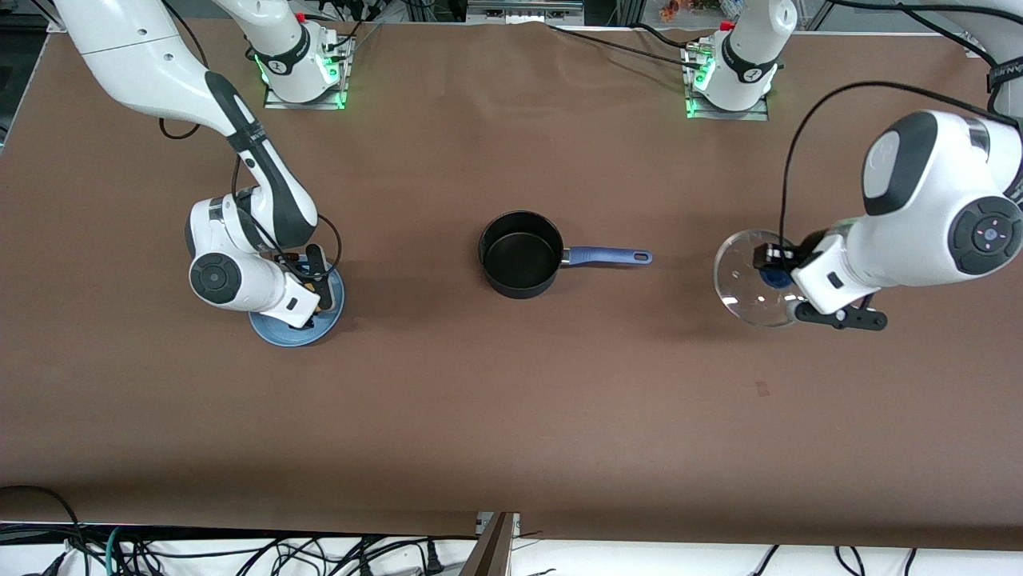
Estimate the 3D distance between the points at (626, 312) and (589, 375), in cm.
15.7
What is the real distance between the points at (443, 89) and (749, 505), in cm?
111.2
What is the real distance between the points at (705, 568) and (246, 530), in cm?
84.3
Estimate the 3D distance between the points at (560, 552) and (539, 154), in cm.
83.6
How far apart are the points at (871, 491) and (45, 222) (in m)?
1.81
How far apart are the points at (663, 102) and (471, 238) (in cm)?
57.8
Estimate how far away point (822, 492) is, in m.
0.98
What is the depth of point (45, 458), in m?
1.00
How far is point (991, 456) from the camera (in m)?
1.00
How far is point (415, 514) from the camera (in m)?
0.97
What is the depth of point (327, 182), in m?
1.19
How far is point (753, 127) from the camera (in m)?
1.24
